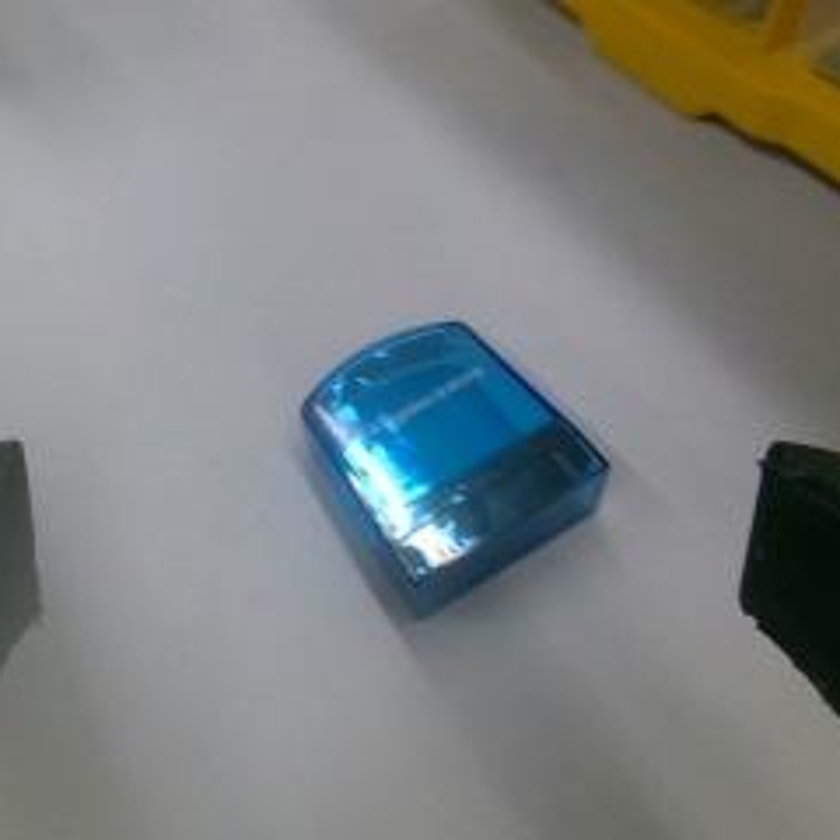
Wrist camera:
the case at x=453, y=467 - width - 5.0 centimeters
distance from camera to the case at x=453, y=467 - 16.5 centimeters
